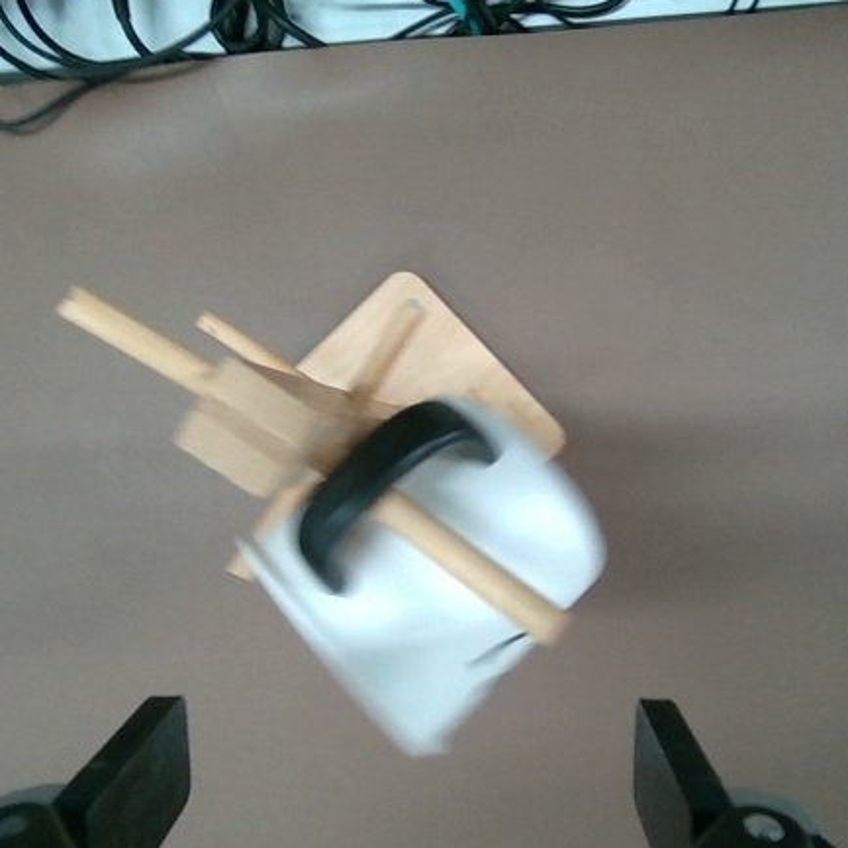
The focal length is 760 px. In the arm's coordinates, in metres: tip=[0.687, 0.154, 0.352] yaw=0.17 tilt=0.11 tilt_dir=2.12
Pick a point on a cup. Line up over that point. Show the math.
Cup: pixel (437, 594)
Where the gripper would land: (438, 656)
Gap right in the image ≈ 0.000 m
Gap up in the image ≈ 0.020 m
Image right, in the arm's axes = (cos(yaw), sin(yaw)) = (cos(0.17), sin(0.17)) = (0.986, 0.169)
Image up, in the arm's axes = (-sin(yaw), cos(yaw)) = (-0.169, 0.986)
Move = gap right · image right + gap up · image up = 0.000 · (0.986, 0.169) + 0.020 · (-0.169, 0.986) = (-0.003, 0.020) m
New position = tip + move = (0.687, 0.154) + (-0.003, 0.020) = (0.684, 0.174) m
Distance to move = √((-0.003)² + 0.020²) = 0.02022 m
Already lined up (within 0.02 m)? 0.02022 ≥ 0.02, so no
